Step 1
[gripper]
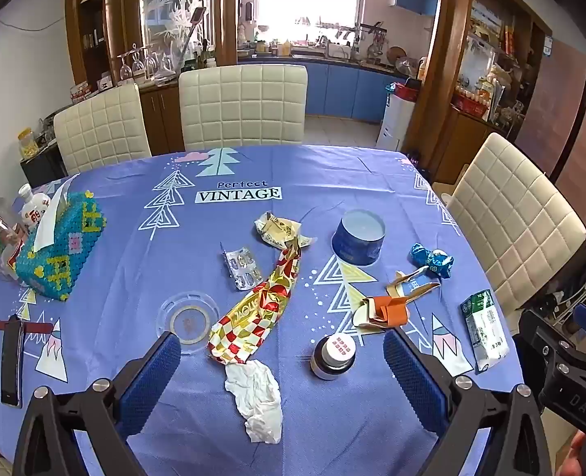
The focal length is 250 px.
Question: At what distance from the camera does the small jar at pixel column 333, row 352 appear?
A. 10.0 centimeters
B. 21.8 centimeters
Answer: B

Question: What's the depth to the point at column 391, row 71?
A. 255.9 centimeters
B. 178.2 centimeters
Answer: A

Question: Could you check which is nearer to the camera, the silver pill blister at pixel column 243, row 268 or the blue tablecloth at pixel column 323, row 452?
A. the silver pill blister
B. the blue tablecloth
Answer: B

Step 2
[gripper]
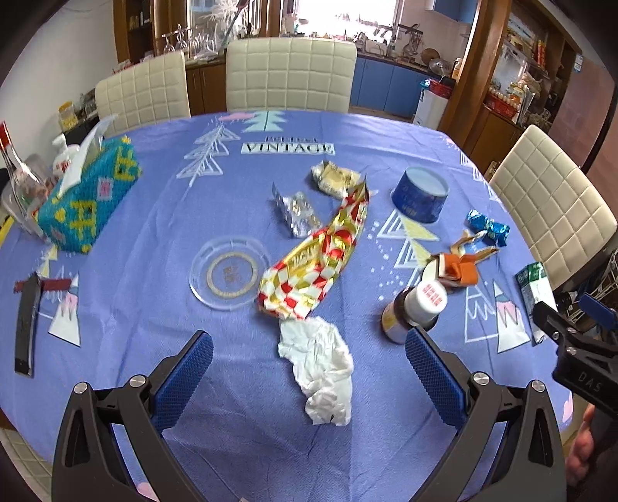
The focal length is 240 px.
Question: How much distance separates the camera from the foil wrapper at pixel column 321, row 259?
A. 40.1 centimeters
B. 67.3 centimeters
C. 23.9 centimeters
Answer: C

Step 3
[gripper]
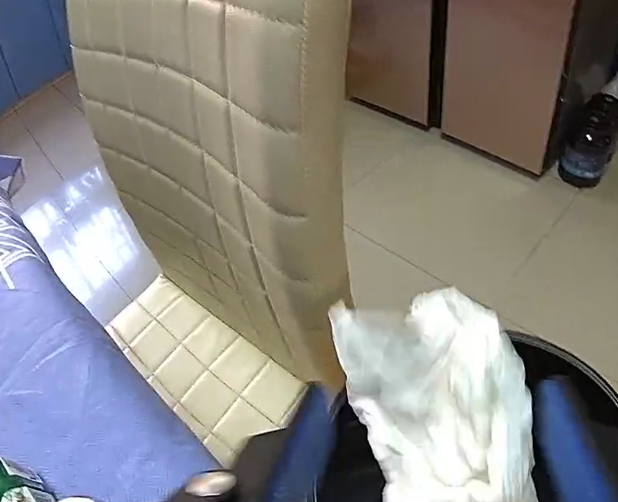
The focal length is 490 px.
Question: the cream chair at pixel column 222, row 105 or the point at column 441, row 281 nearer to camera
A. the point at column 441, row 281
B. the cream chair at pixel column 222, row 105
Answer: B

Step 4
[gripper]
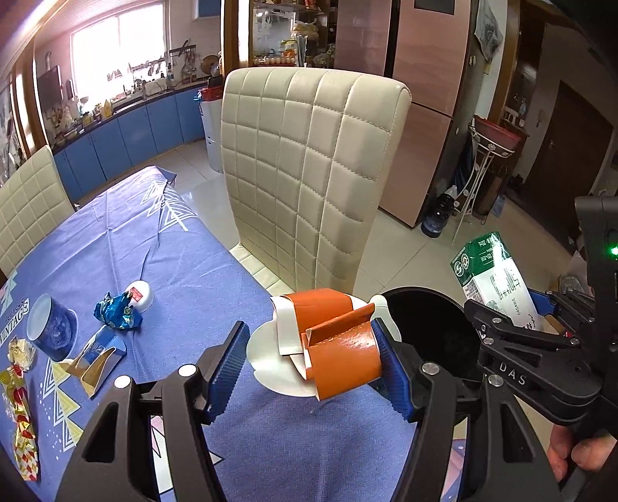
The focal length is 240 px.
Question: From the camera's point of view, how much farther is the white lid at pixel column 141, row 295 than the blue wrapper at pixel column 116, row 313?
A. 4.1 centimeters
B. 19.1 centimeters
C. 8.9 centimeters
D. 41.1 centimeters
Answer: A

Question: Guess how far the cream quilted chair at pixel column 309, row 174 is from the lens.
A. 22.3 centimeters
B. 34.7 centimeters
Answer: B

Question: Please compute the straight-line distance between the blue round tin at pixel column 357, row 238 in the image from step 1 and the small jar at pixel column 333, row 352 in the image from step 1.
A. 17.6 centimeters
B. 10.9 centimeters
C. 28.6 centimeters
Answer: A

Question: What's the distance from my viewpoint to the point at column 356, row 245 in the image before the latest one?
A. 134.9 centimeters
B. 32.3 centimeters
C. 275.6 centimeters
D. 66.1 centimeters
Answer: A

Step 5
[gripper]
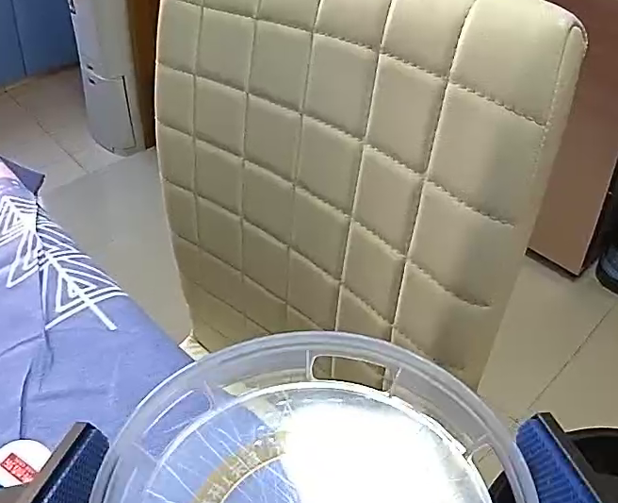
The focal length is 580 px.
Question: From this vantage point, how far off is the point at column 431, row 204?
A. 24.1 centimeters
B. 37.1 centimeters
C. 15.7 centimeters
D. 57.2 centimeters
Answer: B

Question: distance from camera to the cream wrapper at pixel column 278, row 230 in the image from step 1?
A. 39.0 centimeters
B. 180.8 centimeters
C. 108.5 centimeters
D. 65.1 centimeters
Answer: A

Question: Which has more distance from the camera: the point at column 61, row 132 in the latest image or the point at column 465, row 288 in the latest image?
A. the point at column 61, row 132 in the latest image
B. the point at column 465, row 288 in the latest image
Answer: A

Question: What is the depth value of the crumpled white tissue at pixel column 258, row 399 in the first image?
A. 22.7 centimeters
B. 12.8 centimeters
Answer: A

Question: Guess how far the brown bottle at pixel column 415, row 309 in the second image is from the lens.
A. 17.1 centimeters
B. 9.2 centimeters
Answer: A

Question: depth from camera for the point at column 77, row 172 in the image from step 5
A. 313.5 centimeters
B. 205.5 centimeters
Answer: B

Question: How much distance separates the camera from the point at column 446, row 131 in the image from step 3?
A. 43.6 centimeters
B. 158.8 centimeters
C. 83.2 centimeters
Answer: B

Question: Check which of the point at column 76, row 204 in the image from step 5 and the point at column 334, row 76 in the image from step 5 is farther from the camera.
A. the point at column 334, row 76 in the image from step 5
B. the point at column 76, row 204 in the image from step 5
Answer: B

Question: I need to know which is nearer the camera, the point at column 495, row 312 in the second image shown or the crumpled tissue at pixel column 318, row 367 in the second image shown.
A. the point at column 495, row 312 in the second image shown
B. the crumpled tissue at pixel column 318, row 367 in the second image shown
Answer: B

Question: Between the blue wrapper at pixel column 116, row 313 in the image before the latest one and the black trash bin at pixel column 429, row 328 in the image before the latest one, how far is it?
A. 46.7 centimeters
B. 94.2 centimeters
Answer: A

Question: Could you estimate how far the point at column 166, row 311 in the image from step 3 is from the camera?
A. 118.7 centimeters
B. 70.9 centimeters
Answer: B

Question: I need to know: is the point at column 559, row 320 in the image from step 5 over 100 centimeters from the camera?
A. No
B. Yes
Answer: B

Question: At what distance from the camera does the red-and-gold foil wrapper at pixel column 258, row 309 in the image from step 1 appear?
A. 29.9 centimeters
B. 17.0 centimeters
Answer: A

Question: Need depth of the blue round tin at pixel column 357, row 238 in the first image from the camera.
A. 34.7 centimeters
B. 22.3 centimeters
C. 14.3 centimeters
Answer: A

